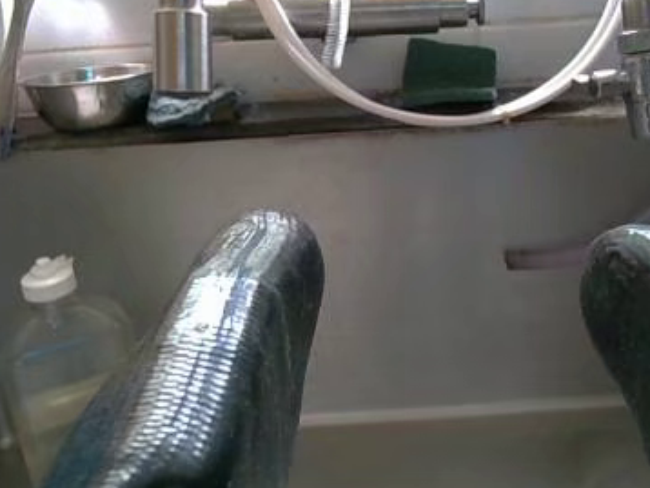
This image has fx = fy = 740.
I want the one farther from the camera, the point at [122, 283] or the point at [393, 8].
Answer:
point at [122, 283]
Not the pixel distance, the real one: how far is the point at [502, 200] from the point at [465, 211] (inches)? Round it.
Answer:
1
How far does the point at [29, 220] lie from the point of view of this shot (inches)? Round it.
Answer:
20
what is distance of the point at [502, 200] to the camera
Measure in inches. Round it.
Answer:
19
